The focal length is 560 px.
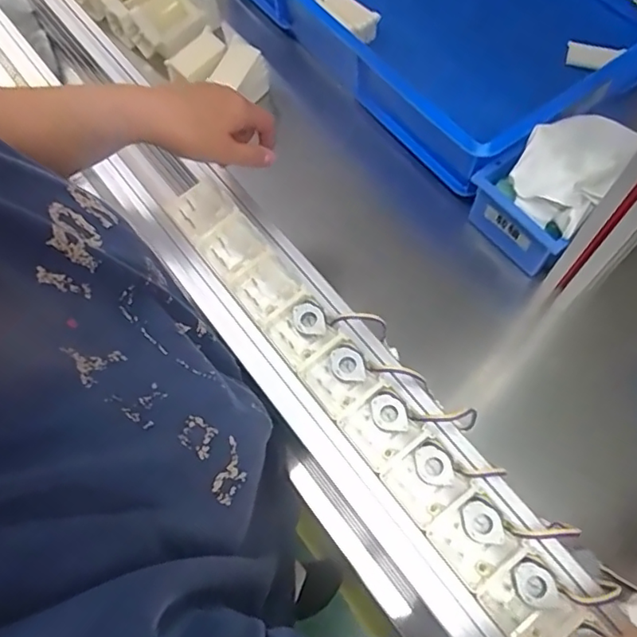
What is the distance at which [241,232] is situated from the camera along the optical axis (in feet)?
1.654

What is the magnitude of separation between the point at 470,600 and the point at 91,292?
1.037 feet

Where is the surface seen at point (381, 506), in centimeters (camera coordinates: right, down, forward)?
(4.7, 13.8, 41.4)

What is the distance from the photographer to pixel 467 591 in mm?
385

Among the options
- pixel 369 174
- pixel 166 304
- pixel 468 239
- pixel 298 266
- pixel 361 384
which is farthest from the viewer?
pixel 369 174

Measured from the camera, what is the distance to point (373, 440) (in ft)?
1.403

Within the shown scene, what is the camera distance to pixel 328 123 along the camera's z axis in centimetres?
77.6

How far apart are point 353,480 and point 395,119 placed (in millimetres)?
478

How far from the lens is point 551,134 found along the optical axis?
0.591 meters

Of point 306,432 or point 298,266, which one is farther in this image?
point 298,266

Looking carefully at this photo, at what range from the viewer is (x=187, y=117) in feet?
1.450

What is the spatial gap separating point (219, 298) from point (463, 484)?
0.816ft

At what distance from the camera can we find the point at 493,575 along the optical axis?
15.30 inches

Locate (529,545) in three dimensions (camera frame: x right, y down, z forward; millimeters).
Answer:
(147, 158, 391)

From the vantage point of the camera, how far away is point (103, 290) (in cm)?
31.2

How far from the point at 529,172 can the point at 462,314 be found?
0.185 m

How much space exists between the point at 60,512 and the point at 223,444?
0.103 m

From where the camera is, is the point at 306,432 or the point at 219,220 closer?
the point at 306,432

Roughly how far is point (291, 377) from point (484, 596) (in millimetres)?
208

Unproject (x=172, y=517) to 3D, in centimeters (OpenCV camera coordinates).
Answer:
(-6.0, 8.2, 23.2)

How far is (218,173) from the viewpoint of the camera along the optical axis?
537 millimetres

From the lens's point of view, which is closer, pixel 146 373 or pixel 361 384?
pixel 146 373

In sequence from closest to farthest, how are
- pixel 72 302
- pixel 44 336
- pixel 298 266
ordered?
pixel 44 336 < pixel 72 302 < pixel 298 266
